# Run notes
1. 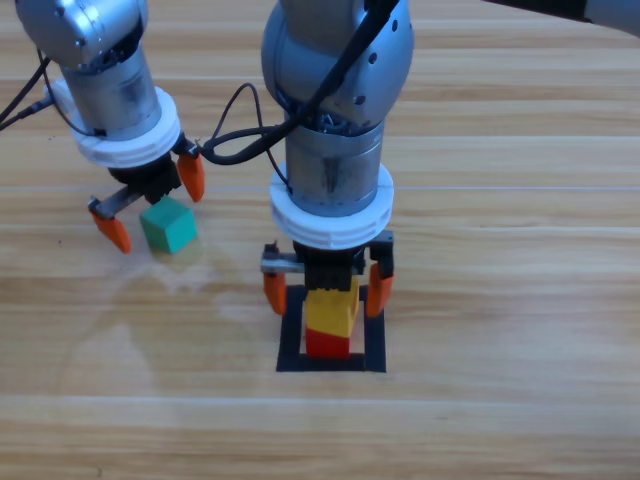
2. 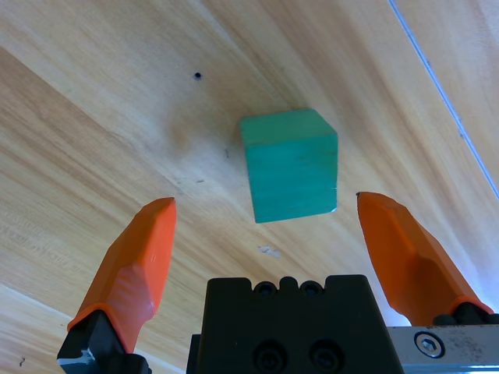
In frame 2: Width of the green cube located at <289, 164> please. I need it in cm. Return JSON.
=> {"estimate_cm": 4.0}
